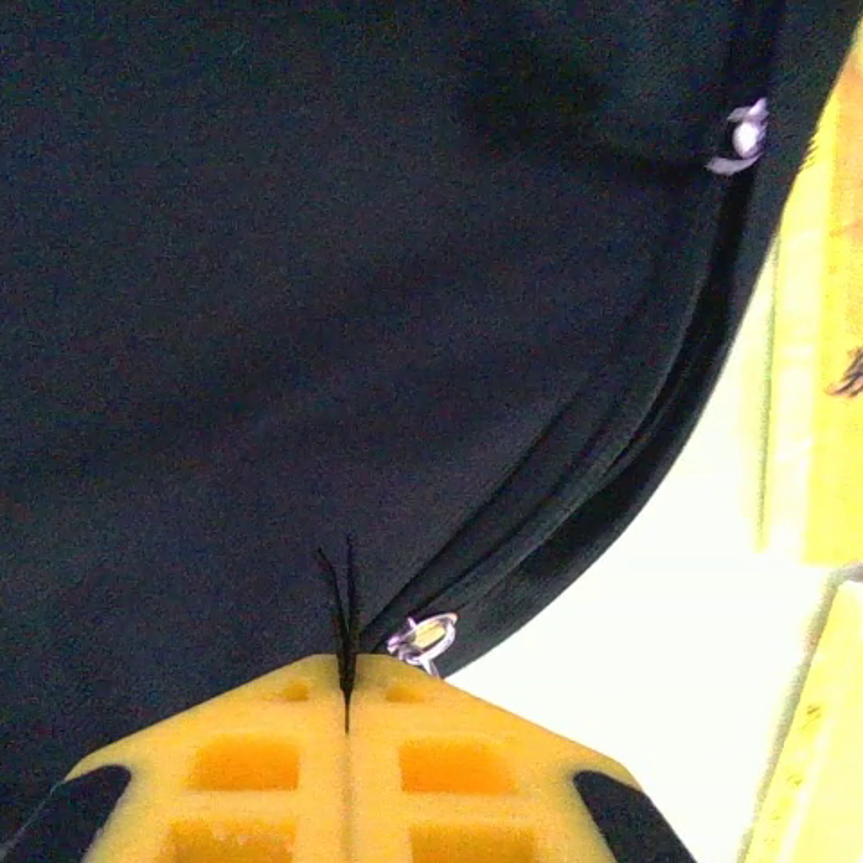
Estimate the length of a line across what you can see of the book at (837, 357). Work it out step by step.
Real size ≈ 14.0 cm
Opposite edges: (837, 83), (837, 563)
Size in the image = 563 - 83 = 480 px
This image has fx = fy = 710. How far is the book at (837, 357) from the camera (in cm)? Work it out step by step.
Distance from the camera = focal length * real size / size in the image = 710 * 14.0 / 480 = 20.7 cm
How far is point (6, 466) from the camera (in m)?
0.158
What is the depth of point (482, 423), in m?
0.185
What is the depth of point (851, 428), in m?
0.213
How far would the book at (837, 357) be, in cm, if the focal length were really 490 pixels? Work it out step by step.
Distance from the camera = focal length * real size / size in the image = 490 * 14.0 / 480 = 14.3 cm
